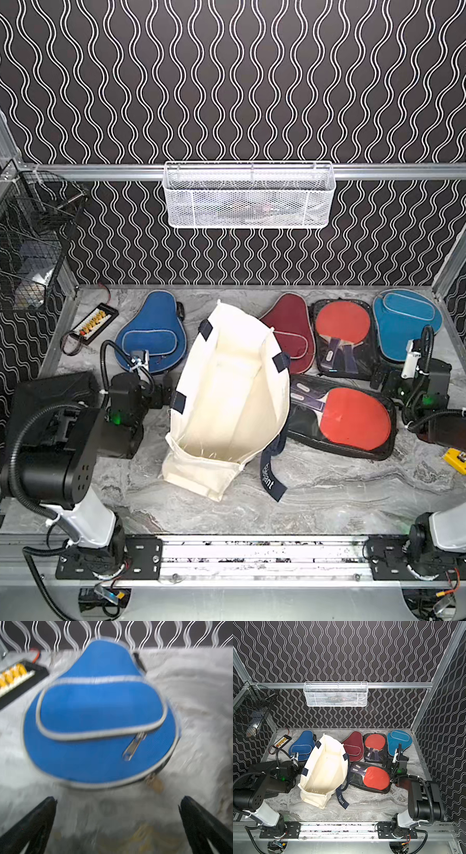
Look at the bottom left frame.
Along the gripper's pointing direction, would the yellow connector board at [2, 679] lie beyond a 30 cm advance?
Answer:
No
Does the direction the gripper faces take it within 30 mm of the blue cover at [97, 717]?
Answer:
No
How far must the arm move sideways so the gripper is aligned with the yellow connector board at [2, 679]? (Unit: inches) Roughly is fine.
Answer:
8 in to the left
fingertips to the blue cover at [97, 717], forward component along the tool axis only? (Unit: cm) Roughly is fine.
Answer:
7 cm
